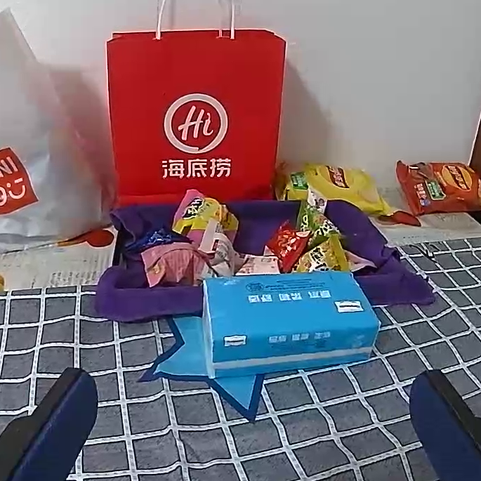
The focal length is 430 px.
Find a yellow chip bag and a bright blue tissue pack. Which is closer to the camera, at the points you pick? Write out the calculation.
Yellow chip bag: pixel (352, 185), depth: about 68.4 cm
Bright blue tissue pack: pixel (262, 324), depth: about 36.7 cm
Depths: 36.7 < 68.4
Closer: bright blue tissue pack
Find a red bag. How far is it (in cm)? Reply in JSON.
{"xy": [192, 99], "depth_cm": 52.7}
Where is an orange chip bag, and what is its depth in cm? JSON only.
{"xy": [430, 185], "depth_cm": 71.4}
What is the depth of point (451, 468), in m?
0.081
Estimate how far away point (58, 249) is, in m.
0.545
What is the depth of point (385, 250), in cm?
51.5
